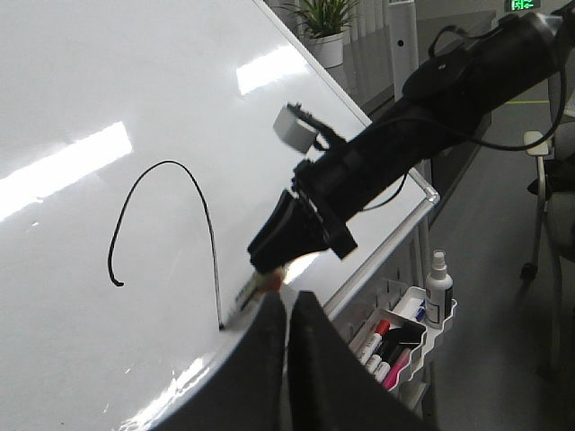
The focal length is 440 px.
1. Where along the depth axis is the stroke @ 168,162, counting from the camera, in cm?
The depth is 50.5 centimeters.
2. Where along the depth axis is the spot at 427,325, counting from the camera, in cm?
The depth is 74.1 centimeters.
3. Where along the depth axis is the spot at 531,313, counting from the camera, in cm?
The depth is 162.8 centimeters.
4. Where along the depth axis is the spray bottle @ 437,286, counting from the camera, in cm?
The depth is 69.7 centimeters.
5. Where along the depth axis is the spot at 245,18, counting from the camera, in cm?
The depth is 71.0 centimeters.
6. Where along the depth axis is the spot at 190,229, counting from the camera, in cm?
The depth is 47.7 centimeters.
